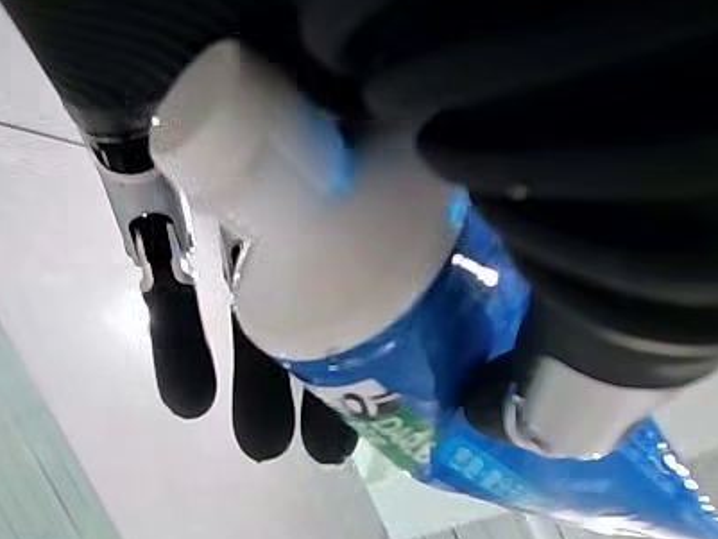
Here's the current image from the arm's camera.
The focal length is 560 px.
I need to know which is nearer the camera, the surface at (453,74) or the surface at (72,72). surface at (453,74)
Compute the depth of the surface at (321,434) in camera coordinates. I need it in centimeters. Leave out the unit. 15.6
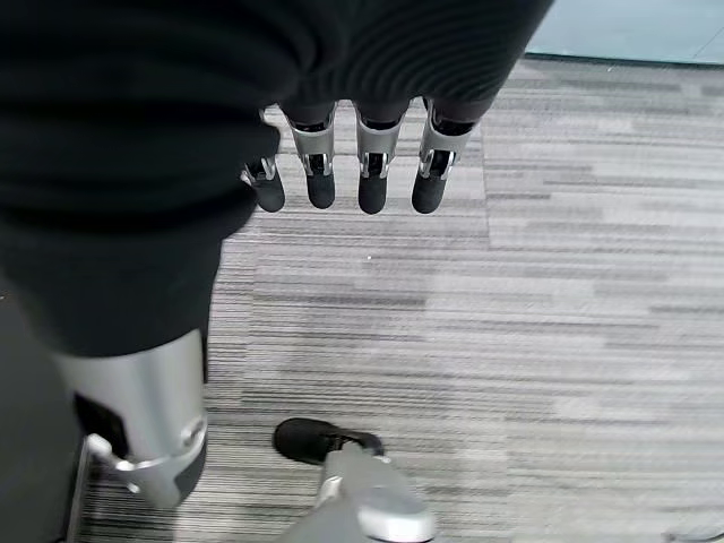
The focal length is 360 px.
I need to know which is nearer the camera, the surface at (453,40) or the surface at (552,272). surface at (453,40)
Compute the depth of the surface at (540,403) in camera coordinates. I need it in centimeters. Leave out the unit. 58.0
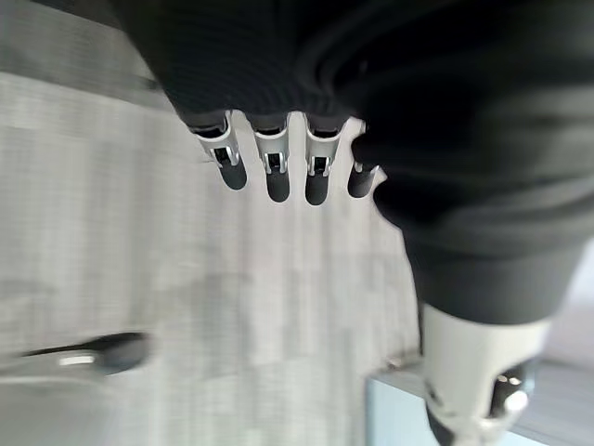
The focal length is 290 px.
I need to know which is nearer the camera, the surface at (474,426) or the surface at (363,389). surface at (474,426)
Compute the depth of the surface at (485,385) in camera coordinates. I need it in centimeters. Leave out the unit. 8.1
